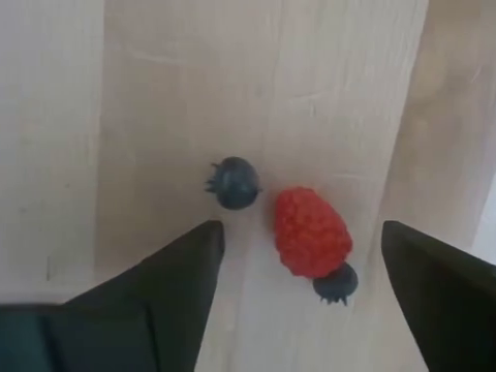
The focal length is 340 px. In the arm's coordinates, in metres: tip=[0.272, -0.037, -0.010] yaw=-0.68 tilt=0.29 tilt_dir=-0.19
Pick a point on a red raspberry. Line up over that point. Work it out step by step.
Red raspberry: at (312, 238)
Where the gripper would land: (296, 244)
Offset right in the picture ≈ 0.001 m
Offset up in the picture ≈ 0.006 m
Picture right, in the arm's axes = (cos(yaw), sin(yaw)) = (cos(-0.68), sin(-0.68)) = (0.778, -0.629)
Picture up, in the arm's axes = (-sin(yaw), cos(yaw)) = (0.629, 0.778)
Move = offset right × picture right + offset up × picture up = 0.001 × (0.778, -0.629) + 0.006 × (0.629, 0.778) = (0.005, 0.004) m
Goal = tip + move = (0.272, -0.037) + (0.005, 0.004) = (0.277, -0.033) m
Length of the move = √(0.005² + 0.004²) = 0.006 m
Lined up already (within 0.02 m)? 0.006 < 0.02, so yes
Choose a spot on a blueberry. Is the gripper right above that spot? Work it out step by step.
Blueberry: at (235, 181)
Where the gripper would land: (296, 244)
Offset right in the picture ≈ -0.021 m
Offset up in the picture ≈ 0.023 m
Picture right, in the arm's axes = (cos(yaw), sin(yaw)) = (cos(-0.68), sin(-0.68)) = (0.778, -0.629)
Picture up, in the arm's axes = (-sin(yaw), cos(yaw)) = (0.629, 0.778)
Move = offset right × picture right + offset up × picture up = -0.021 × (0.778, -0.629) + 0.023 × (0.629, 0.778) = (-0.002, 0.031) m
Goal = tip + move = (0.272, -0.037) + (-0.002, 0.031) = (0.270, -0.006) m
Length of the move = √((-0.002)² + 0.031²) = 0.031 m
Lined up (within 0.02 m)? 0.031 ≥ 0.02, so no
